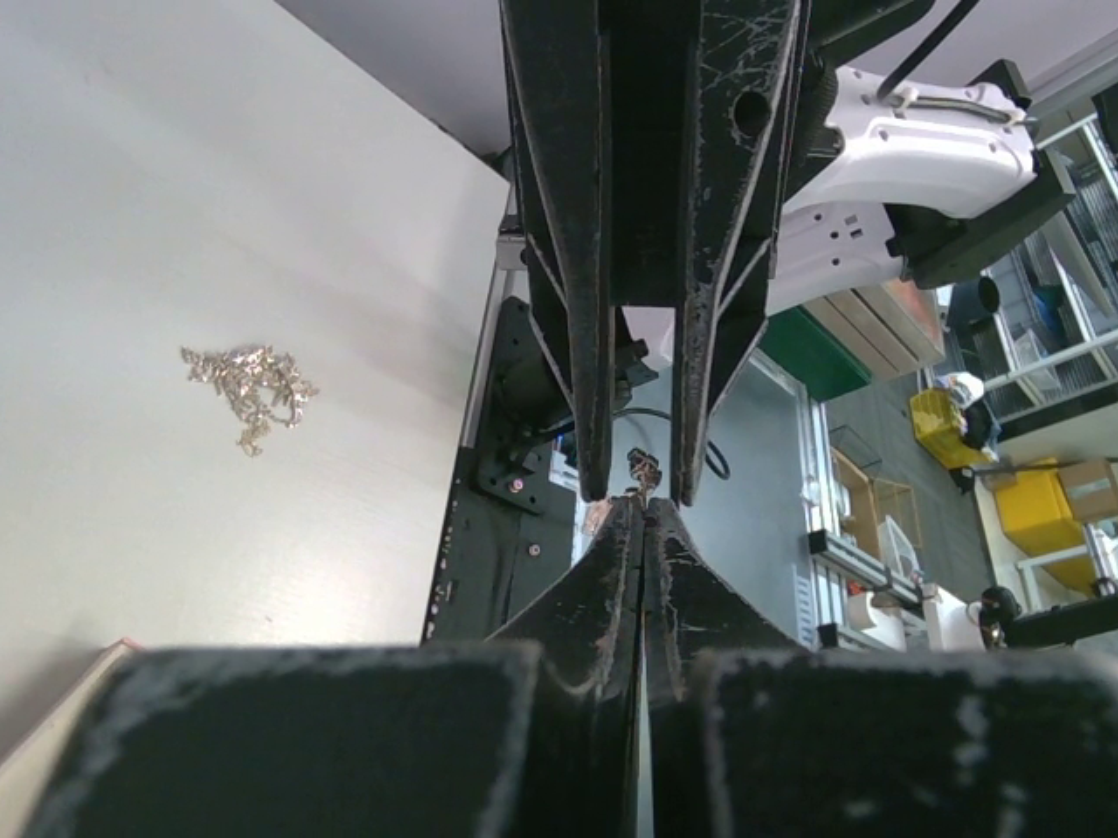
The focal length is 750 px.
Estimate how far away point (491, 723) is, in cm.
3.2
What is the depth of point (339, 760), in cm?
3.1
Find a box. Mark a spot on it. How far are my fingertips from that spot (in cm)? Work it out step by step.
Where the fingertips would meet: pixel (644, 511), depth: about 14.9 cm
Box: pixel (1087, 479), depth: about 416.5 cm
Forward = object depth - fingertip depth = 416.5 - 14.9 = 401.6 cm
Right of the fingertips: about 243.2 cm
Down from the fingertips: about 30.2 cm
Distance = sqrt(forward^2 + right^2 + down^2) = sqrt(401.6^2 + 243.2^2 + 30.2^2) = 470.5 cm
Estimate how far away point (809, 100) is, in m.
0.289
